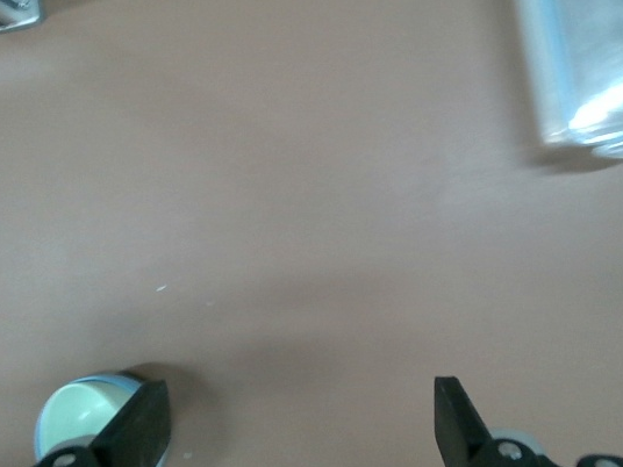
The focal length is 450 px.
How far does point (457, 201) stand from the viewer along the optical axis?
0.46 metres

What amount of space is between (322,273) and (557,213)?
0.816 feet

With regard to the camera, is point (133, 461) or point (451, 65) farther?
point (451, 65)

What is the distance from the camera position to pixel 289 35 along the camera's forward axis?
0.48 metres

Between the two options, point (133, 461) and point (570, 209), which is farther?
point (570, 209)

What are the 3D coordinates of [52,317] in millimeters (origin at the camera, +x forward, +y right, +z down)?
(542, -304, 99)

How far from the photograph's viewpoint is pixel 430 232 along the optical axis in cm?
46.0

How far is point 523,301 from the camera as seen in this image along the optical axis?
451 mm

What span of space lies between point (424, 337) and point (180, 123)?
35.1 cm

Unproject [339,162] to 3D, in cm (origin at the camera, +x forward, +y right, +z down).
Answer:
(47.5, 3.0, -7.6)

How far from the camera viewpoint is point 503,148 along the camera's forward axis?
17.59 inches

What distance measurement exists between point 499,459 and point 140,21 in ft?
1.81

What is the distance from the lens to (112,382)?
0.47m

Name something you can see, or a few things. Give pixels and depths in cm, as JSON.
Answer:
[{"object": "green bowl", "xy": [77, 417], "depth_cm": 47.3}]

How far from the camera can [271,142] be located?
0.49m

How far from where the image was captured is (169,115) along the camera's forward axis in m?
0.50

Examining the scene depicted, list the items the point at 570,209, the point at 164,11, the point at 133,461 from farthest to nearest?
1. the point at 164,11
2. the point at 570,209
3. the point at 133,461

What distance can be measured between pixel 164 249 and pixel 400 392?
0.30 m
